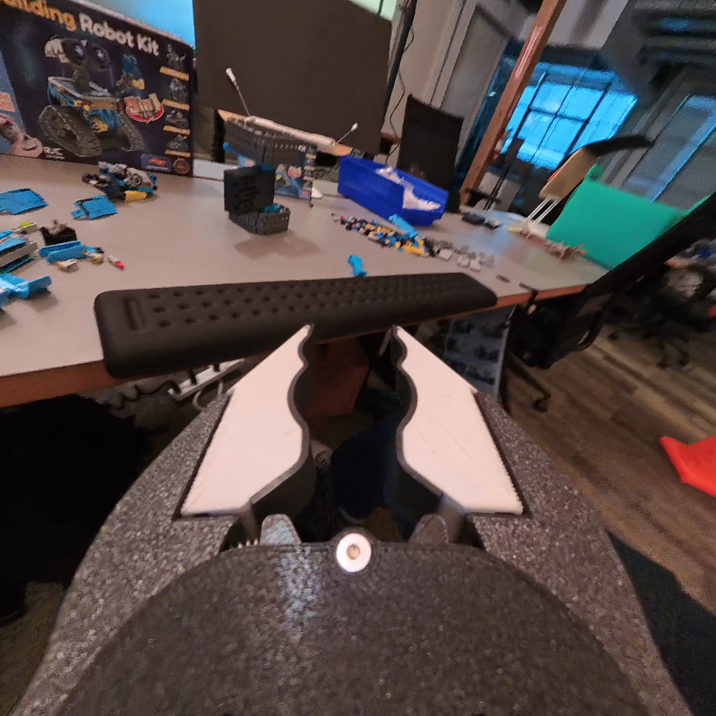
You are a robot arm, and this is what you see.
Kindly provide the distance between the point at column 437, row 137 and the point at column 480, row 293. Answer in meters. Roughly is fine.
~1.63 meters
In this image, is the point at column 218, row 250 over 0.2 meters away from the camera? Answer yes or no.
yes
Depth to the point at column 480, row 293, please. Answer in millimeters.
It's about 559 millimeters away.
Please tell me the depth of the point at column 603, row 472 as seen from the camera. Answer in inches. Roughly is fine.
Somewhere near 52 inches.
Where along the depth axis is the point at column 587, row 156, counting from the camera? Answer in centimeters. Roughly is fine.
The depth is 146 centimeters.
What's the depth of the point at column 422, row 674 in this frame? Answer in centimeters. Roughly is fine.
The point at column 422, row 674 sits about 4 centimeters away.
